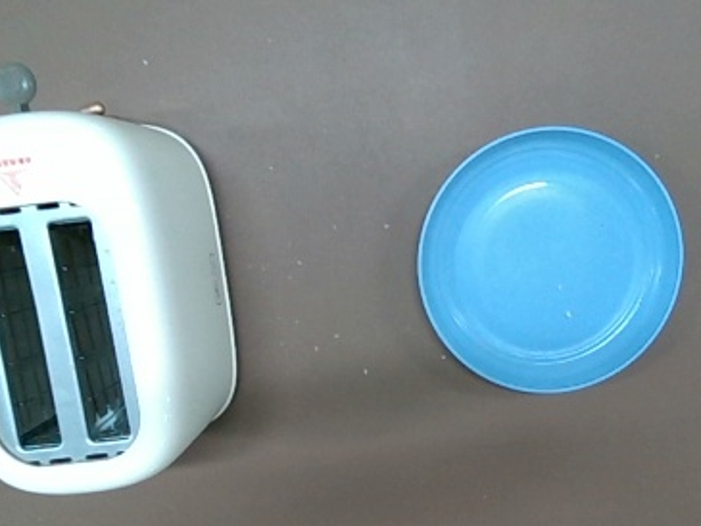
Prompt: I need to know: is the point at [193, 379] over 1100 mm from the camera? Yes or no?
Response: no

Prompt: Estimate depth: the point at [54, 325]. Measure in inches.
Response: 17.0 in

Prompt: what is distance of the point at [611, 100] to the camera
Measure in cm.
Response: 56.1 cm

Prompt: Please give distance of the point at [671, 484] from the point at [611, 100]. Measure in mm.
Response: 311 mm

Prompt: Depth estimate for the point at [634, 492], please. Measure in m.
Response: 0.584 m

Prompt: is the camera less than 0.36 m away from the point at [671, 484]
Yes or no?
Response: no

